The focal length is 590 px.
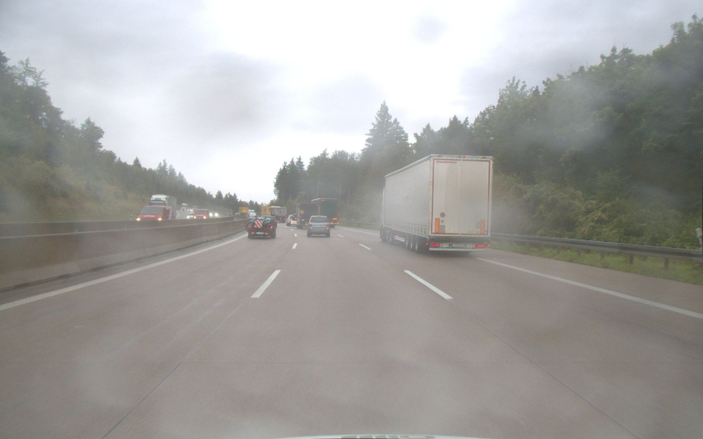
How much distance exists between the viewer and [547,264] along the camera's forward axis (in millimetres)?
20375

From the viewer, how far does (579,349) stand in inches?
279

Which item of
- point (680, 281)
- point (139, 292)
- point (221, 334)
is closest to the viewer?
point (221, 334)

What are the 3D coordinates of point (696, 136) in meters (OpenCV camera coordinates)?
(24.50, -5.50, 42.73)

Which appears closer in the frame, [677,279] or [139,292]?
[139,292]

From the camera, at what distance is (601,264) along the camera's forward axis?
20.0m

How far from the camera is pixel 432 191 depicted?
2293 centimetres

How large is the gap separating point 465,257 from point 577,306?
41.2ft

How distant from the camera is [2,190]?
58963 millimetres

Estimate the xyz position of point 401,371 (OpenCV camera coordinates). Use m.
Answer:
(0.44, 1.49, 5.95)

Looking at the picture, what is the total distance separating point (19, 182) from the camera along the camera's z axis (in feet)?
223

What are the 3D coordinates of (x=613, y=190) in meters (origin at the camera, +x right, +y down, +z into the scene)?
(18.15, -1.69, 41.85)

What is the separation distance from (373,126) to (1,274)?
14168 mm

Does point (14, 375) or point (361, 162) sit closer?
point (14, 375)

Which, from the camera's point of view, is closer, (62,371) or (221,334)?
(62,371)

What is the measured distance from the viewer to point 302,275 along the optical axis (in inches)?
623

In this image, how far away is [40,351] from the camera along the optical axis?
22.4 ft

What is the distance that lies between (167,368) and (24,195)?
7102 centimetres

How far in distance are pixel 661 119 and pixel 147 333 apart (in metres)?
38.0

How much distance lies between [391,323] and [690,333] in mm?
4115

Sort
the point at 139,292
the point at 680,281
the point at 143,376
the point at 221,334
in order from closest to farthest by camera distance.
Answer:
the point at 143,376 < the point at 221,334 < the point at 139,292 < the point at 680,281

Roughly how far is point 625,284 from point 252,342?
10584 millimetres

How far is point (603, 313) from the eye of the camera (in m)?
9.85
